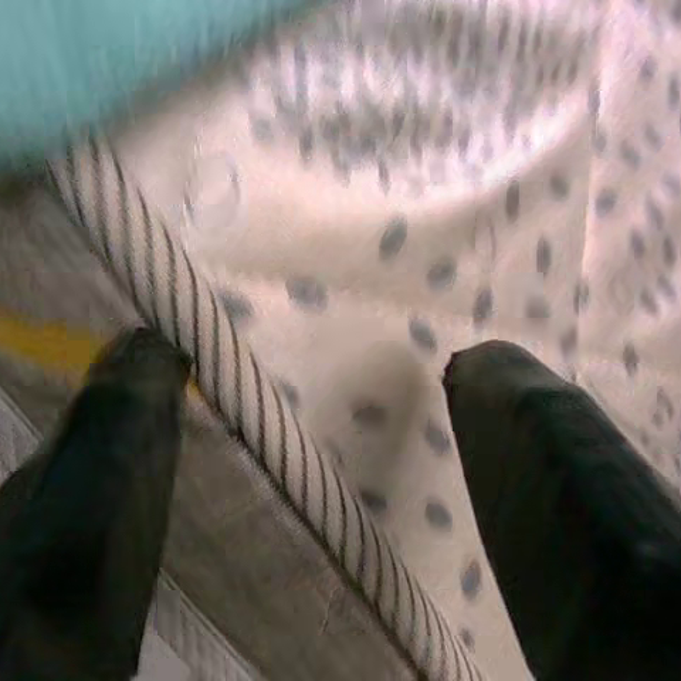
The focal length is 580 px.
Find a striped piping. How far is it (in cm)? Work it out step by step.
Pixel: (175, 298)
Edge pixels: (239, 440), (288, 405)
Span in pixels = √((288 - 239)² + (440 - 405)²) = 60 px
True span ≈ 1.0 cm
Distance from the camera = focal length × true span / span in pixels = 580 × 1.0 / 60 = 9.7 cm
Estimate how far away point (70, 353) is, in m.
0.099
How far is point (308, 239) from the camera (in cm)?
10.5
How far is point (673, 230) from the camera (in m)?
0.151
